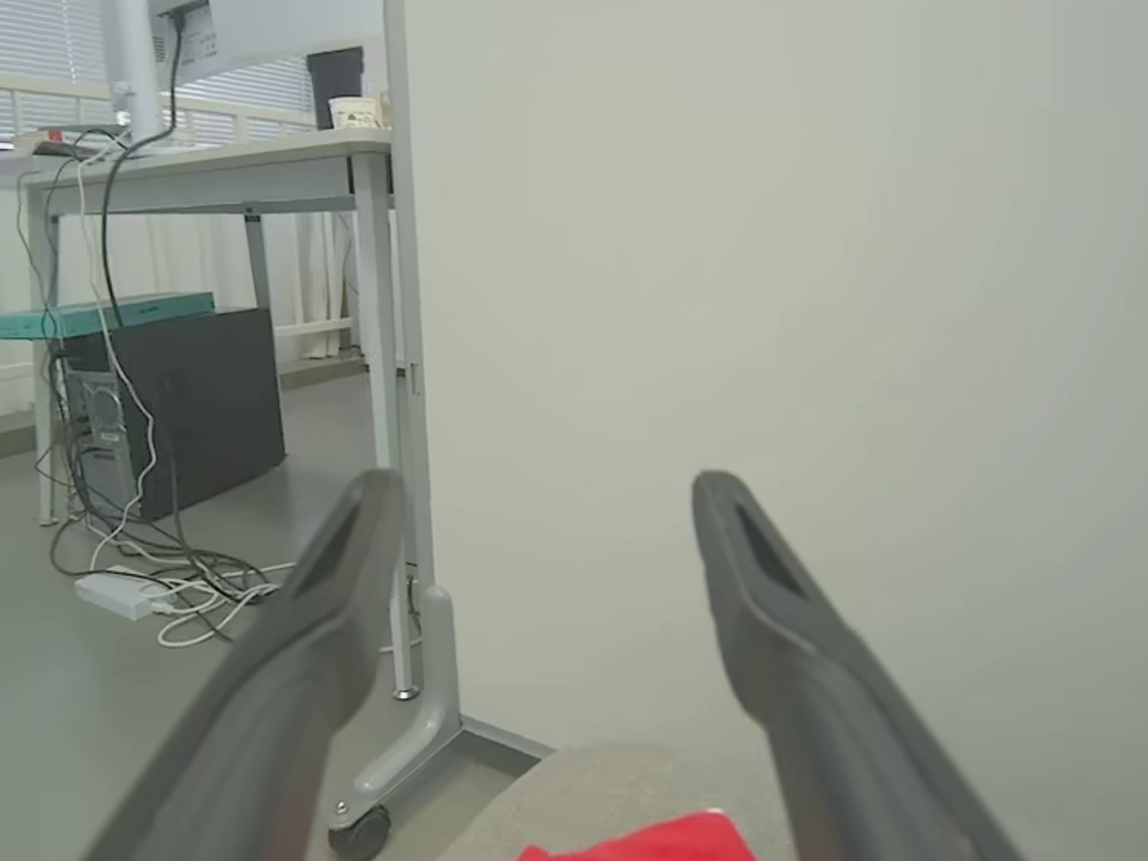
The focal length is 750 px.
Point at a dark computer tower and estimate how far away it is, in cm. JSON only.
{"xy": [200, 366], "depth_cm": 187.1}
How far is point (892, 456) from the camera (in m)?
0.611
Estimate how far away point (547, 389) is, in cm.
76.4
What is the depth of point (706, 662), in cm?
74.1
